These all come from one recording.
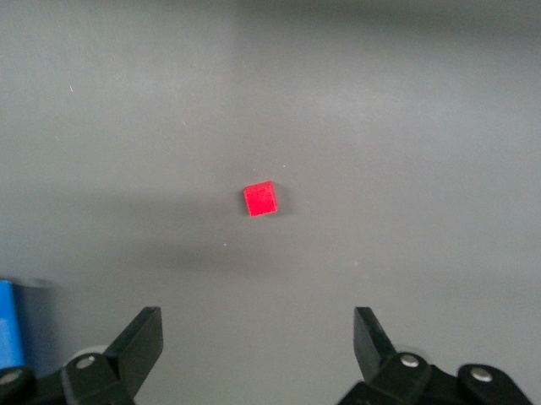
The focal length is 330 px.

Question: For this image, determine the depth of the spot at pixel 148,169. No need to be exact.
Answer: 45 centimeters

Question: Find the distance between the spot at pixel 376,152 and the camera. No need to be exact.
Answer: 43 centimeters

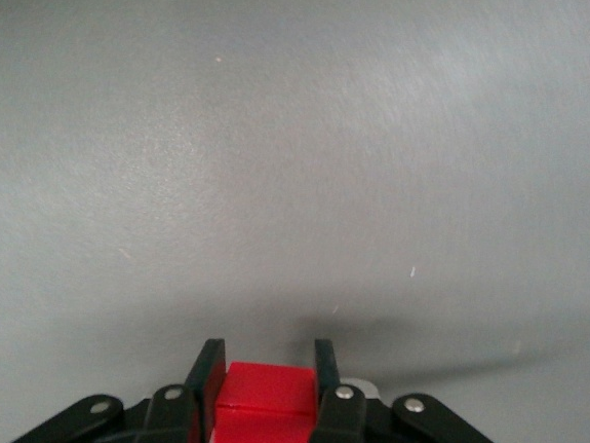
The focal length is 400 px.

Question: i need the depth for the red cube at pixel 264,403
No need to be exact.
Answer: 13 centimeters

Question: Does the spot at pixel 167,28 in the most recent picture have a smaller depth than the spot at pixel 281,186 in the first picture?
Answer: yes

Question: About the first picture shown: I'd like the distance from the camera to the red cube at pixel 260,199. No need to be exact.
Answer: 43 centimeters

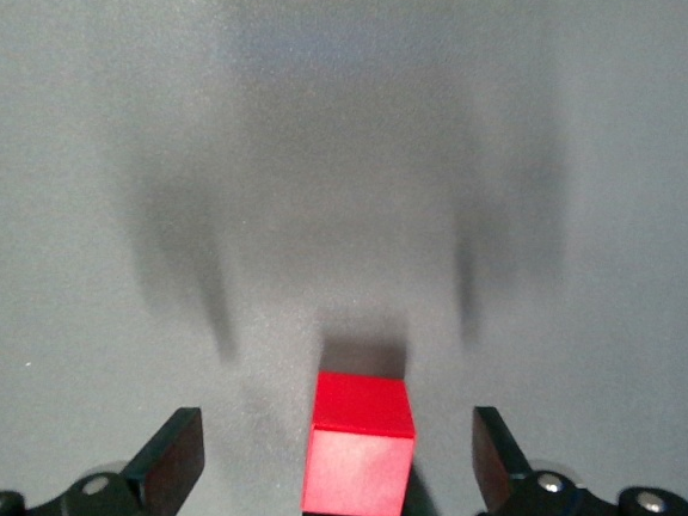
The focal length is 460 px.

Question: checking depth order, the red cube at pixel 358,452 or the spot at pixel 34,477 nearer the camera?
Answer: the red cube at pixel 358,452

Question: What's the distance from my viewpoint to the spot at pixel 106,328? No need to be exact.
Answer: 17 centimeters

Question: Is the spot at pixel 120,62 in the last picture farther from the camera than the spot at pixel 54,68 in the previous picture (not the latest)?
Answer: no

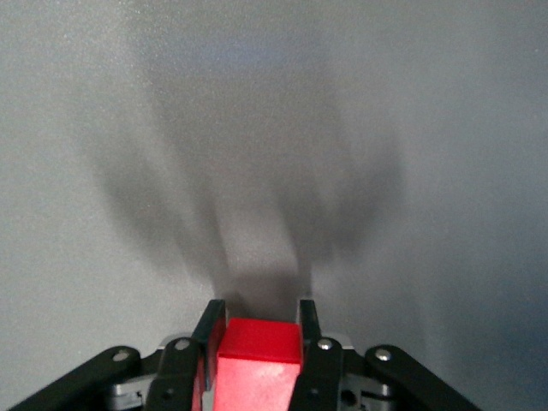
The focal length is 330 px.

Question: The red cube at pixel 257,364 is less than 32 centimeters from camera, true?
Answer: yes

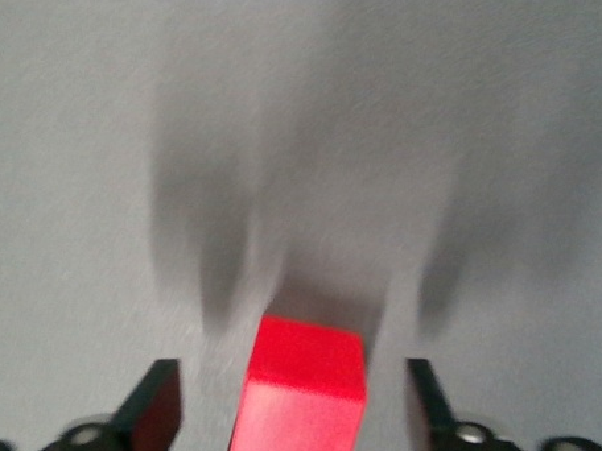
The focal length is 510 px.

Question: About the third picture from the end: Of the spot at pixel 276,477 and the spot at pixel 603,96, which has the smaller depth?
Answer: the spot at pixel 603,96

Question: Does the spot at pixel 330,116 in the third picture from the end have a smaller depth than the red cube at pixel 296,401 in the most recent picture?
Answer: no

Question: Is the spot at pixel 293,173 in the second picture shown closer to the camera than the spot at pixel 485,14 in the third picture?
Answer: no

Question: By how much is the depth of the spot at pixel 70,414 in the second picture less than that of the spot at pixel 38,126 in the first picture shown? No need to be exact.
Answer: 34 centimeters

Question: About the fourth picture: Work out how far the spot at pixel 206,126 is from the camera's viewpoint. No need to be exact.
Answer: 15 centimeters

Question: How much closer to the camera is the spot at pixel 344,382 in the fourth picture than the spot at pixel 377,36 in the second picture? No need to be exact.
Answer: 8 centimeters

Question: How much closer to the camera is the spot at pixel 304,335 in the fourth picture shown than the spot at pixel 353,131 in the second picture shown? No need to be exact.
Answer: 6 centimeters

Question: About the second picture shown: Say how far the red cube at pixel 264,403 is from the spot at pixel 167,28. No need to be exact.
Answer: 18 centimeters

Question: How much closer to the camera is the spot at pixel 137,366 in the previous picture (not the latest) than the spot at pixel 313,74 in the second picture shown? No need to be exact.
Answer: 8 centimeters

